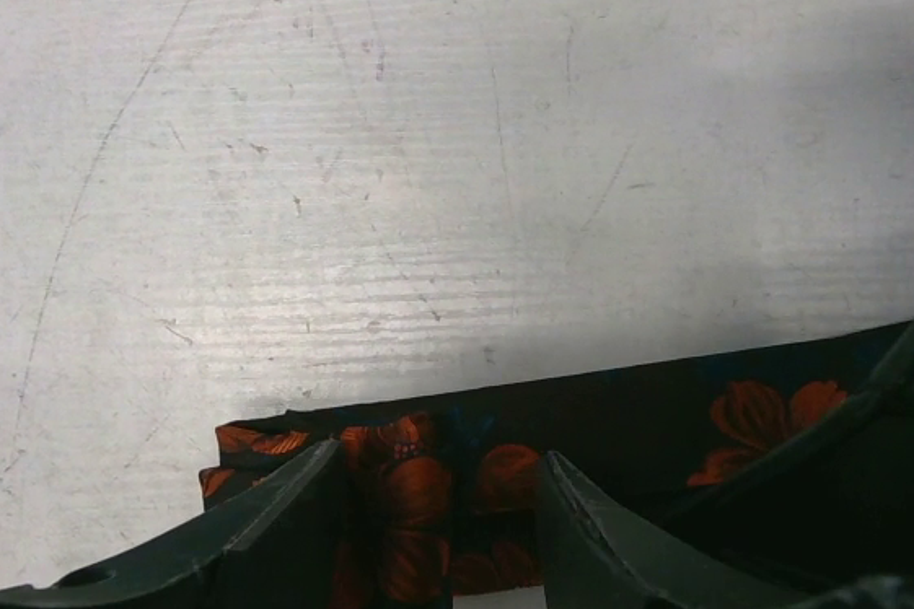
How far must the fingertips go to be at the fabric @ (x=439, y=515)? 0.013 metres
